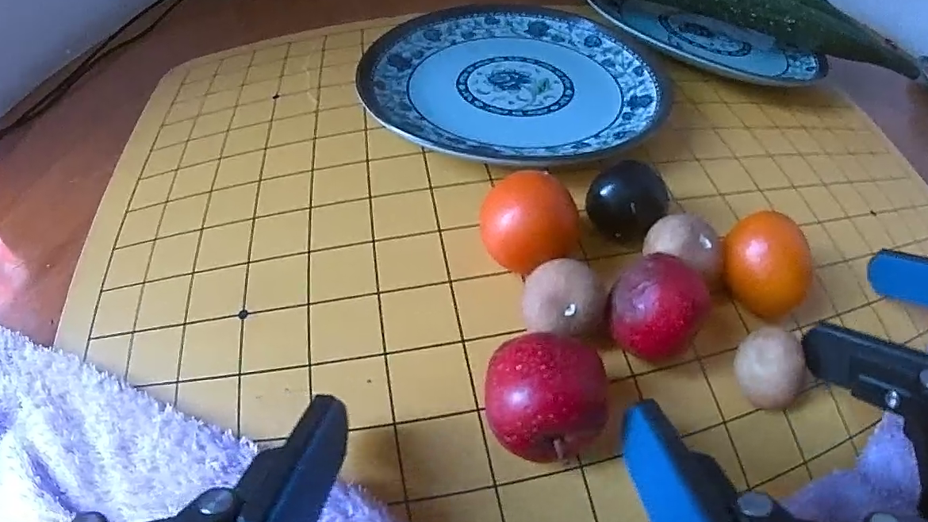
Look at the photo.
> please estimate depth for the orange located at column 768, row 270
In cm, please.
13 centimeters, roughly.
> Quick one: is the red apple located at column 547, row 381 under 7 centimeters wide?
yes
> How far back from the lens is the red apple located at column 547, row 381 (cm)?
Around 11 centimeters.
